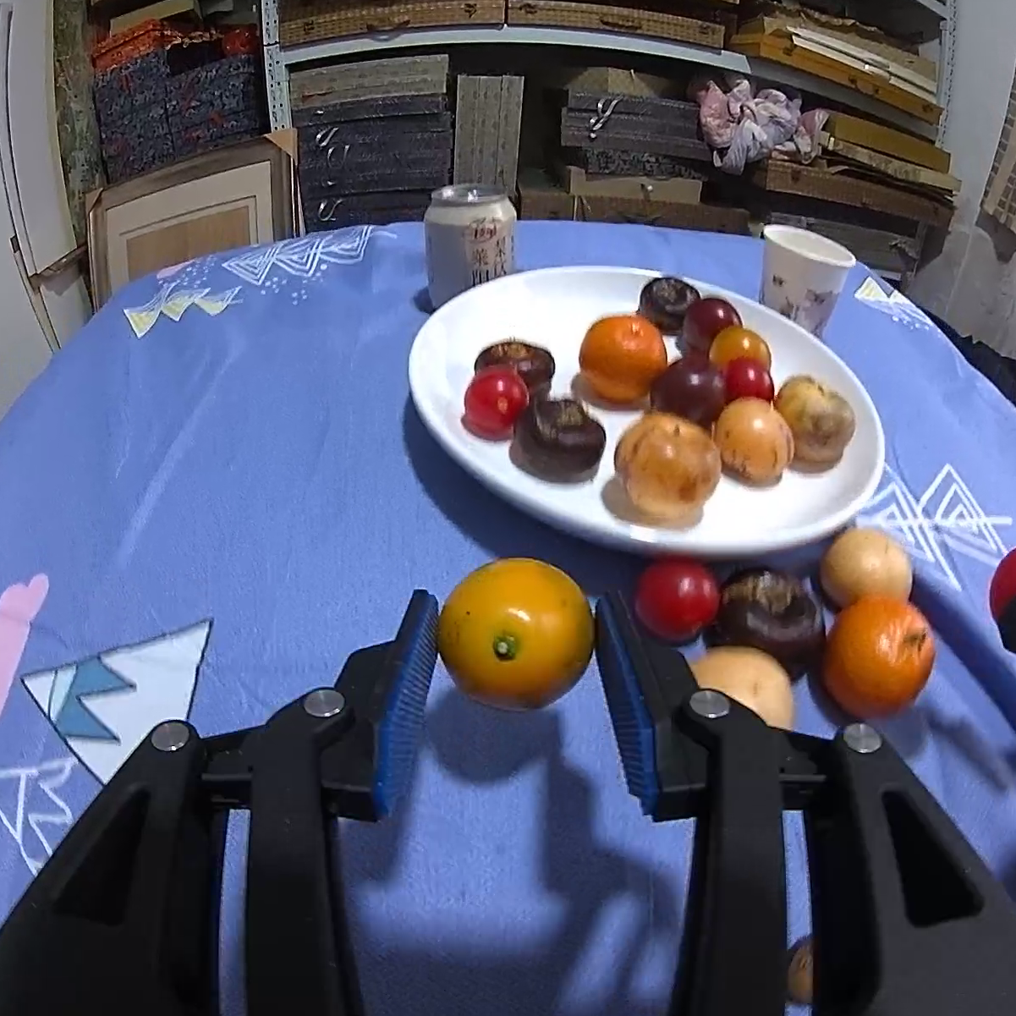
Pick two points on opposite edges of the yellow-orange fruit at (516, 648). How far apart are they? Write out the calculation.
Real span ≈ 3.5 cm
Endpoints: (516, 557), (516, 710)
Span in the image = 710 - 557 = 153 px
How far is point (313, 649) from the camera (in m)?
0.174
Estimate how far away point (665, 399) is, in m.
0.240
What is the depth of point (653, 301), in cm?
32.8
